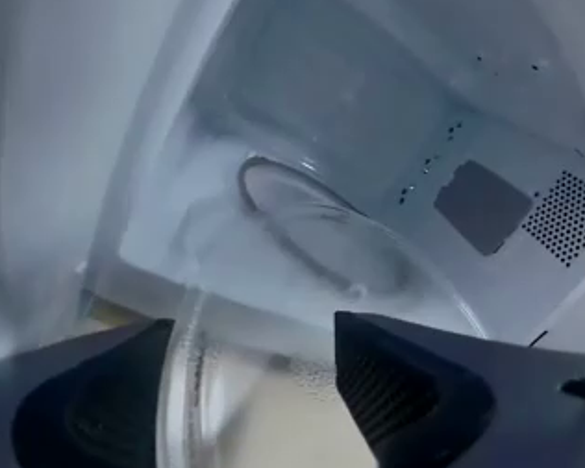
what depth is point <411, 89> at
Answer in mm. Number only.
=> 310
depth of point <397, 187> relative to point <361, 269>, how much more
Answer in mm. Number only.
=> 155
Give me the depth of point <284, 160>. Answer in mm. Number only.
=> 334
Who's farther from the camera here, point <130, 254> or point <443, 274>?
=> point <443, 274>
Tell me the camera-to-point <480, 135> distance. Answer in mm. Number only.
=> 292
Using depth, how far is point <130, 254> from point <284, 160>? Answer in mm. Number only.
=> 263
